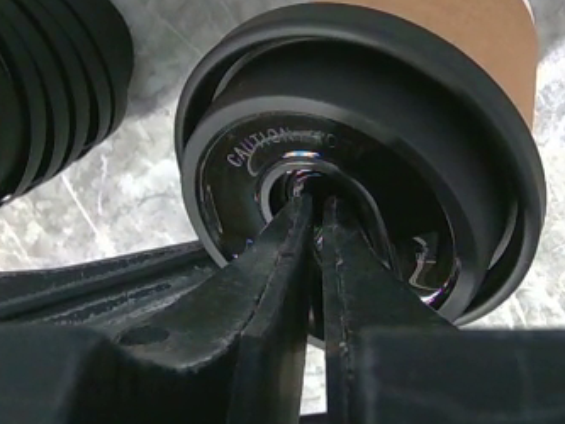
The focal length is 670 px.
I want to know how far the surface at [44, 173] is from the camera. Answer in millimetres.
about 254 mm
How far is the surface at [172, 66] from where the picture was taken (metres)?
about 0.281 m
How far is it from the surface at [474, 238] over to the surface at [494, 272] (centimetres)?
about 2.2 cm
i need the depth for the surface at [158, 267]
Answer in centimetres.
about 17.4 cm
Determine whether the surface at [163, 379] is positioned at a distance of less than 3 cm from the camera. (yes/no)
no
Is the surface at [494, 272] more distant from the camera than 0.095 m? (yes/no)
yes
